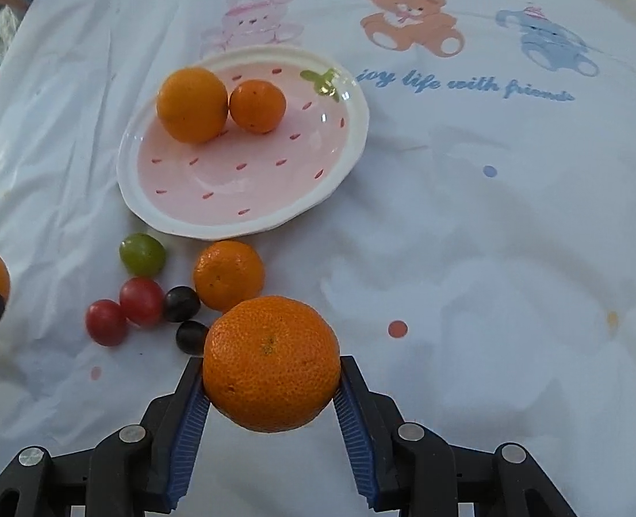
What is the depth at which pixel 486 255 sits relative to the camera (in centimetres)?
20.8

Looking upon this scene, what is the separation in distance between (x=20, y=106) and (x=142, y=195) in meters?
0.300

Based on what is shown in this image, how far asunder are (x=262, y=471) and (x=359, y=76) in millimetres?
299

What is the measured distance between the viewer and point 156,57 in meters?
0.313

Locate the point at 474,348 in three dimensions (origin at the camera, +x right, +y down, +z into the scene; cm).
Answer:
(8.9, 4.9, 18.2)

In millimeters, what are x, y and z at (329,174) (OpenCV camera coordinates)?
(8, -55, 229)

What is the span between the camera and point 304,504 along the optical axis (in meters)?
0.154

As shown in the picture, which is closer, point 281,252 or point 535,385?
point 535,385

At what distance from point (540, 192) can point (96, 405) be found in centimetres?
34.0

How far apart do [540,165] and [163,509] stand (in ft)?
0.956

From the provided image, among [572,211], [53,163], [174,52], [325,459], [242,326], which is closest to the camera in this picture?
[242,326]

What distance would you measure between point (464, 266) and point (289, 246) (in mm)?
111

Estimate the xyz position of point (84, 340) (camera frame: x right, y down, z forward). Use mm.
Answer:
(-165, 57, 208)

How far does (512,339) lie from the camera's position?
183 millimetres

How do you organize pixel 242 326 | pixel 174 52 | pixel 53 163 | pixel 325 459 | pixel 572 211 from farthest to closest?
1. pixel 174 52
2. pixel 53 163
3. pixel 572 211
4. pixel 325 459
5. pixel 242 326

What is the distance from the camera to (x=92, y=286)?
220 mm

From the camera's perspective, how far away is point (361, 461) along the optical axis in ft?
0.254

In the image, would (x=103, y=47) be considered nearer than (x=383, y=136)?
No

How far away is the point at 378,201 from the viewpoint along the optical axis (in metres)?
0.230

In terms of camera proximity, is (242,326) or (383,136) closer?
(242,326)

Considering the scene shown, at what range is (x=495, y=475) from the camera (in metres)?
0.065

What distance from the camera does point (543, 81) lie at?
25.5cm

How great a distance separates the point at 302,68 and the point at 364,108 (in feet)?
0.268
